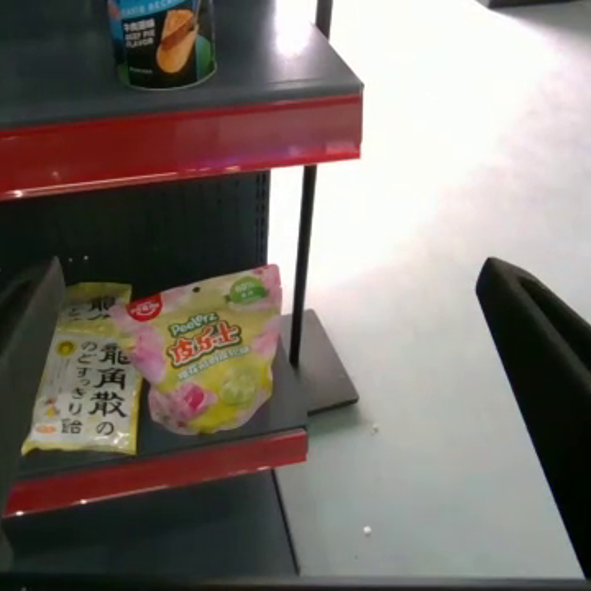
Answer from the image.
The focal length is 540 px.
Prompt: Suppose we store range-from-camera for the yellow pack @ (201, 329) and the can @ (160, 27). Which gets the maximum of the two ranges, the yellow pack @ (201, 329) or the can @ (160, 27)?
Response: the yellow pack

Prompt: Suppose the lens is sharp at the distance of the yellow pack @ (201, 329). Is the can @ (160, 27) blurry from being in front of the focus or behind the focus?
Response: in front of the focus

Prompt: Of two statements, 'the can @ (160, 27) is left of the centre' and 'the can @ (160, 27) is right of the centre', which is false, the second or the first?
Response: the second

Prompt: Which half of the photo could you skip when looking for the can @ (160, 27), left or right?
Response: right

